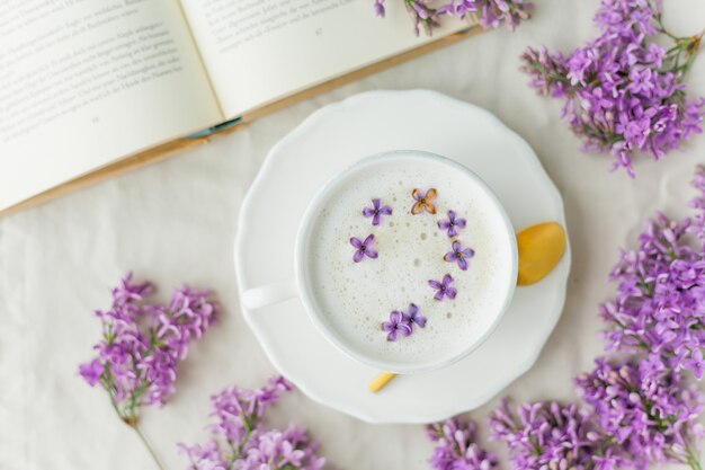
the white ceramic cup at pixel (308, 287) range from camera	51 centimeters
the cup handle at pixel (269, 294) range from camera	50 centimeters
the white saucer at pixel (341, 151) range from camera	55 centimeters
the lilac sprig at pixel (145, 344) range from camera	59 centimeters
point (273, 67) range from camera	56 centimeters
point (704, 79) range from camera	58 centimeters
